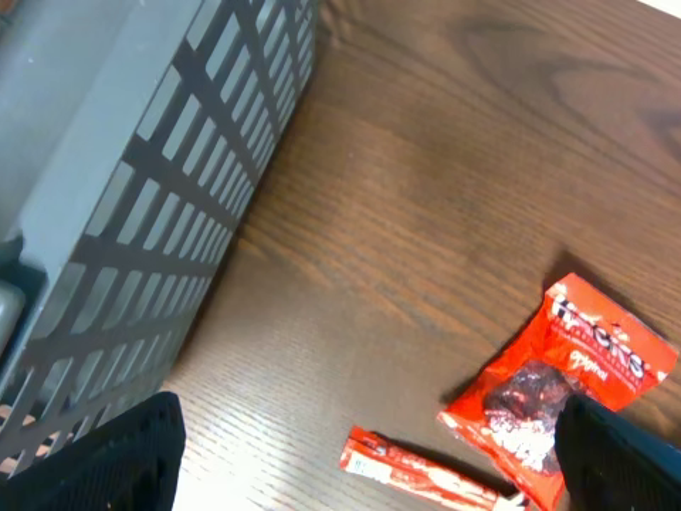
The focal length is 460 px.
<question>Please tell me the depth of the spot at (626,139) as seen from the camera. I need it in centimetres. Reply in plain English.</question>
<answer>The z-distance from the camera to the spot at (626,139) is 38.8cm.</answer>
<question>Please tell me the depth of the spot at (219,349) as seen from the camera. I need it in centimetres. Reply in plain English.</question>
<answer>The z-distance from the camera to the spot at (219,349) is 37.8cm.</answer>
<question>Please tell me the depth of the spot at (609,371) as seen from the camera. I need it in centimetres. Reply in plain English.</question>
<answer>The z-distance from the camera to the spot at (609,371) is 33.4cm.</answer>
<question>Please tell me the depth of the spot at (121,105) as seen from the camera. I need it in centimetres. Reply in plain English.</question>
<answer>The z-distance from the camera to the spot at (121,105) is 13.1cm.</answer>
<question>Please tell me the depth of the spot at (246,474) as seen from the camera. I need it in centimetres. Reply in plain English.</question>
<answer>The z-distance from the camera to the spot at (246,474) is 36.7cm.</answer>
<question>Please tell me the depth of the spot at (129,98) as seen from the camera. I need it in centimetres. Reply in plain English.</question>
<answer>The z-distance from the camera to the spot at (129,98) is 13.1cm.</answer>
